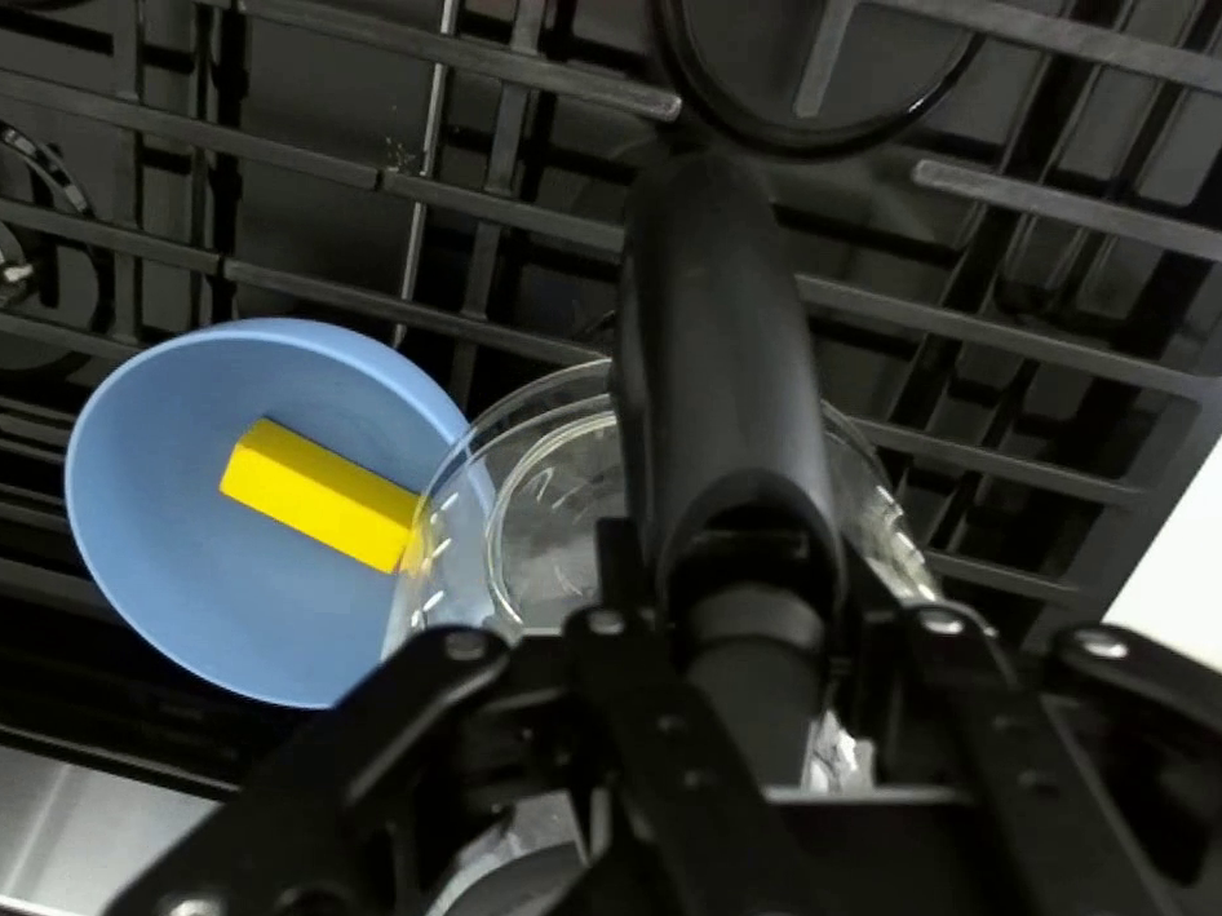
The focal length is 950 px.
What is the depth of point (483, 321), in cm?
38.5
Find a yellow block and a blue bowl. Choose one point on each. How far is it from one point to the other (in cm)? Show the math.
Yellow block: at (291, 479), depth ~ 39.5 cm
Blue bowl: at (246, 598), depth ~ 42.1 cm
Gap in the image plane ~ 5.9 cm
Depth gap = 42.1 - 39.5 = 2.6 cm
Straight-line distance = sqrt(gap in the image plane**2 + depth gap**2) = sqrt(5.9**2 + 2.6**2) = 6.4 cm
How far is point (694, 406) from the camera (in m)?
0.151
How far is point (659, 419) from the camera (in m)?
0.154
